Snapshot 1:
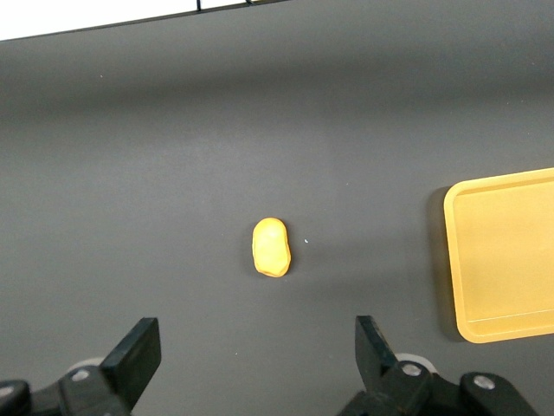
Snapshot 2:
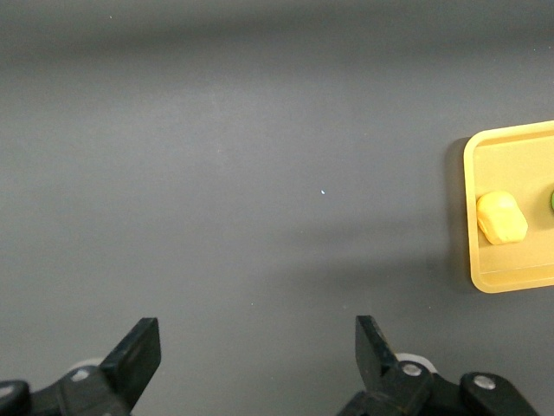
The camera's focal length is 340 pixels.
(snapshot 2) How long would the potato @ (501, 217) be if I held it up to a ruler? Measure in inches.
3.3 inches
